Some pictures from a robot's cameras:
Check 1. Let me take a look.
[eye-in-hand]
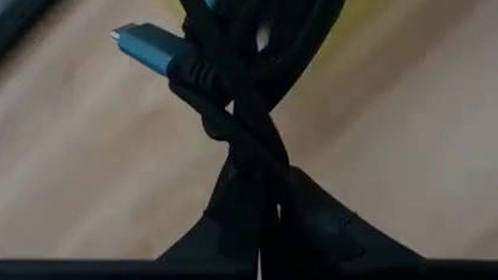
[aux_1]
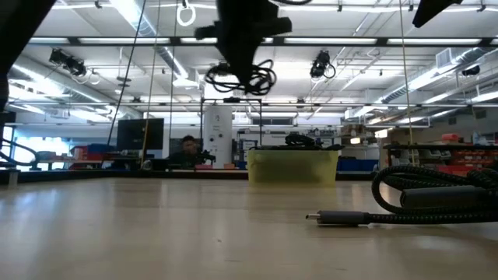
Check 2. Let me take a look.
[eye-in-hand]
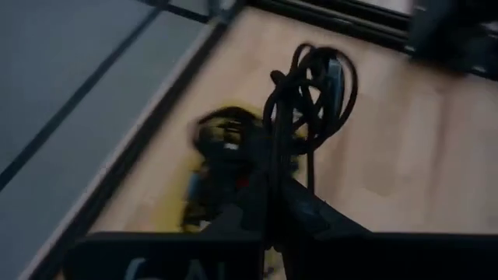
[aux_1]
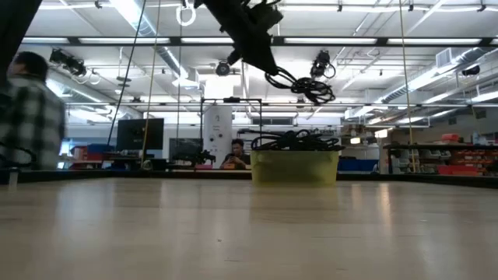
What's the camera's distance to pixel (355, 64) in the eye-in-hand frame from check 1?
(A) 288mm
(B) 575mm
A
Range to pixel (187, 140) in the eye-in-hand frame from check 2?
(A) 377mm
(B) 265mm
A
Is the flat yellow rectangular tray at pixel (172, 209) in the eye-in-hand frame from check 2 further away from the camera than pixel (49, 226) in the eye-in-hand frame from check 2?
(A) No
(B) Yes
A
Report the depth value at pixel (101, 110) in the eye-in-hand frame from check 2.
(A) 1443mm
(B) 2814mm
A
